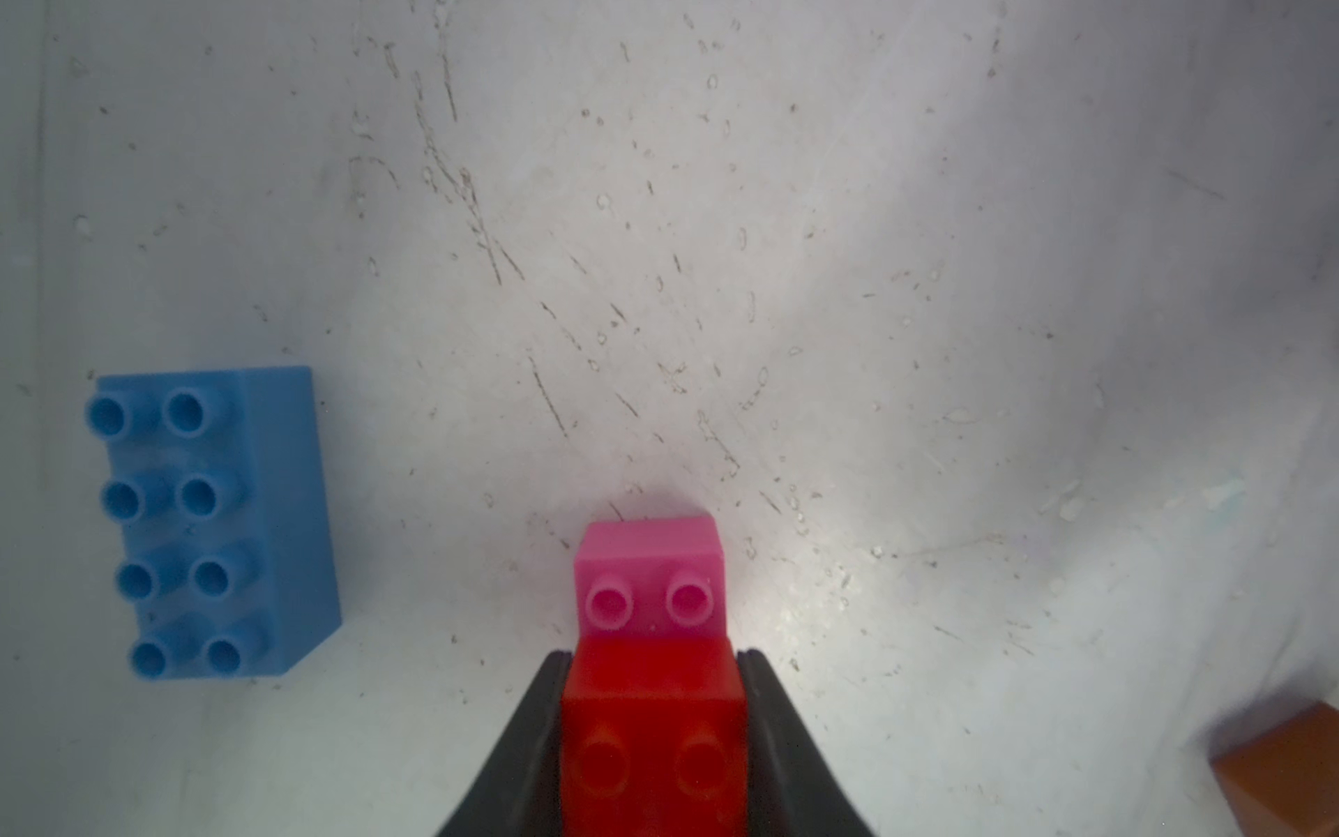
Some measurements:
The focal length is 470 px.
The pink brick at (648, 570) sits 9.4 centimeters from the camera.
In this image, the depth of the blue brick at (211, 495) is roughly 9.7 centimeters.
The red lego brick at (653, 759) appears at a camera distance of 7.7 centimeters.
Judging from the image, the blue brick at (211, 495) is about 5.9 centimeters long.
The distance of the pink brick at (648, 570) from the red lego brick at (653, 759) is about 2.9 centimeters.
